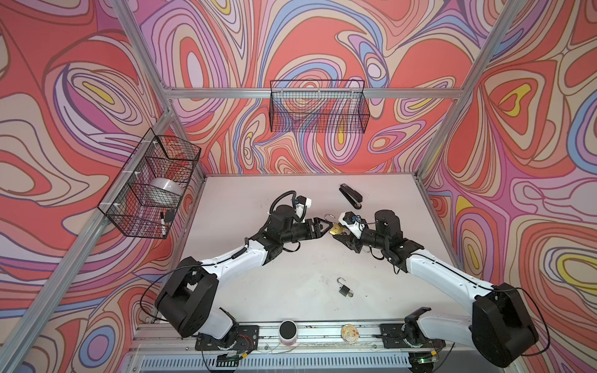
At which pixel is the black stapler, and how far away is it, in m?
(355, 198), 1.084 m
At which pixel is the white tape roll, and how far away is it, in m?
(167, 191), 0.708 m
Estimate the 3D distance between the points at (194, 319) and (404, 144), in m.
1.146
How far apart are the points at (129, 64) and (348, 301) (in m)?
1.114
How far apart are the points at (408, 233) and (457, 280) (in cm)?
54.5
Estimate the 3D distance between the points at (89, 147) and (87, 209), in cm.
16.3
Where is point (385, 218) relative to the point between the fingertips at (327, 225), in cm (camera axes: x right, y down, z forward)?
14.9, -4.1, -14.9
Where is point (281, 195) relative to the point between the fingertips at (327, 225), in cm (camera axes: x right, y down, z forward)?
-14.6, -10.6, -16.9
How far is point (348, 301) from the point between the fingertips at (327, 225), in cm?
28.7
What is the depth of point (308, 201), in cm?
77.5
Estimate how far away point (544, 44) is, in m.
0.649
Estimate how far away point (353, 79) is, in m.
0.927
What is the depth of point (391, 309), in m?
0.825
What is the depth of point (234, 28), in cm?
78.8
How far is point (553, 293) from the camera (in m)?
0.606
